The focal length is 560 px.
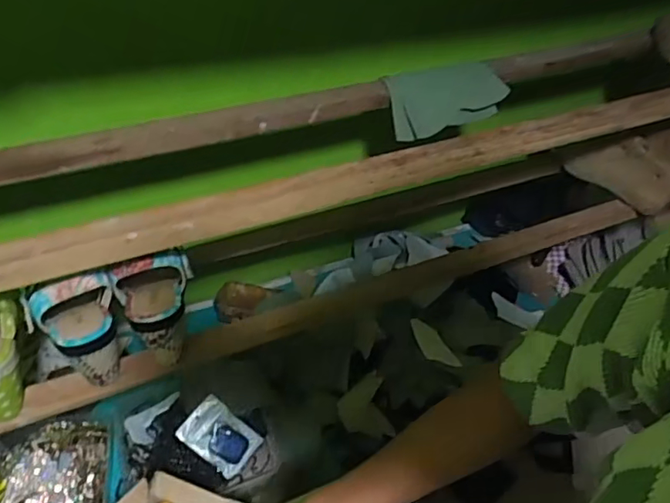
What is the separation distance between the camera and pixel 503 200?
4.043 feet

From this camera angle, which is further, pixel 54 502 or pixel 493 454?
pixel 54 502

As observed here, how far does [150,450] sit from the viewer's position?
2.588ft

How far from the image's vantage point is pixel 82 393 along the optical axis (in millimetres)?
616

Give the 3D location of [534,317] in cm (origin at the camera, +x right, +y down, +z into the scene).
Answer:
(37.9, 12.5, 106.7)

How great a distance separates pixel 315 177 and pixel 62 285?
0.272 metres

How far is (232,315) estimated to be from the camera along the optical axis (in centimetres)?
99.1

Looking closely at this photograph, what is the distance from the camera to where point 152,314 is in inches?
22.73

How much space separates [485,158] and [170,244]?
0.376 metres

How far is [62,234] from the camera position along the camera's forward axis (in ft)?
1.644

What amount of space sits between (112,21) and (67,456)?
1.868 feet

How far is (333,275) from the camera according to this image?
43.05 inches

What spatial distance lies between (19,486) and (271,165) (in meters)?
0.583

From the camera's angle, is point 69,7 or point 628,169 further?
point 628,169

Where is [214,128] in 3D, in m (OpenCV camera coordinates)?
(-0.143, -0.146, 0.667)

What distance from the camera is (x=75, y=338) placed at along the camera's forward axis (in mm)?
554

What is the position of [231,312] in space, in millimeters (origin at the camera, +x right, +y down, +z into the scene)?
(-182, 108, 990)

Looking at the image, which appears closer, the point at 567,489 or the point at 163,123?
the point at 163,123

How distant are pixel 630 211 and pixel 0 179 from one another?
0.907 metres

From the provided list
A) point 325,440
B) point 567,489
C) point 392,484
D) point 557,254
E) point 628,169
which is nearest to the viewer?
point 392,484

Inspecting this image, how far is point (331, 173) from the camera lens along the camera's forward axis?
1.961 ft

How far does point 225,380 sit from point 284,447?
0.141 metres

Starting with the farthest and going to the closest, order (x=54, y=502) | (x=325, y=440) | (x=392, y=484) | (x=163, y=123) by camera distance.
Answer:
(x=325, y=440), (x=54, y=502), (x=163, y=123), (x=392, y=484)
